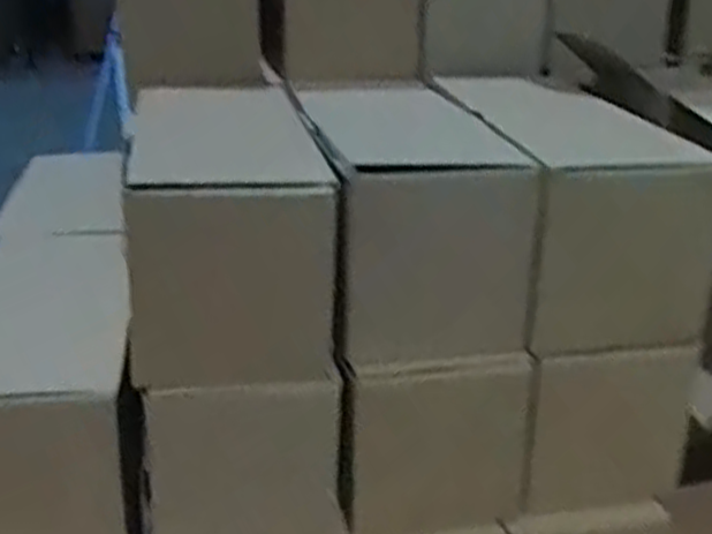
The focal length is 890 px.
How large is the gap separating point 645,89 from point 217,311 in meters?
0.319

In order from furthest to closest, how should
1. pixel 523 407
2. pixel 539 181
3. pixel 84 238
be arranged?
pixel 84 238 > pixel 523 407 > pixel 539 181

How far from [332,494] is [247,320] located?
9.9 centimetres

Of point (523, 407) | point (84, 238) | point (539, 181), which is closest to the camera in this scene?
point (539, 181)

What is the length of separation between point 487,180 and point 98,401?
0.207 m

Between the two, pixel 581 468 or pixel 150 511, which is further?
pixel 581 468

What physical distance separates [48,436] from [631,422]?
29.3cm

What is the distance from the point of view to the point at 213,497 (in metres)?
0.434

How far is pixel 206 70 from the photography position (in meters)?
0.601

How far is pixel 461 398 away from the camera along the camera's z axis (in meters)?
0.436

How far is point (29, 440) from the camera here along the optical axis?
16.10 inches

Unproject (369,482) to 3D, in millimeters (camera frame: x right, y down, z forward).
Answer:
(7, 107, 444)

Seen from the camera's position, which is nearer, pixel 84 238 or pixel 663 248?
pixel 663 248

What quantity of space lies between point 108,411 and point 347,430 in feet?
0.370

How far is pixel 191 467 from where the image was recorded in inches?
16.73

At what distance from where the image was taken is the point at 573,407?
1.500ft

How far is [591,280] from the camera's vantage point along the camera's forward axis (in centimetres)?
42.6

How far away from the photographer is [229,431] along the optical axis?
42.0 cm

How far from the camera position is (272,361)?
495mm

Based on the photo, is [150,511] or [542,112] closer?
[150,511]

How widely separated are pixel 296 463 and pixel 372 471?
0.038 metres

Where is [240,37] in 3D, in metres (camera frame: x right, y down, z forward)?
(-0.078, -0.154, 0.596)

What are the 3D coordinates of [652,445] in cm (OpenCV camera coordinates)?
(16.0, 9.6, 48.4)
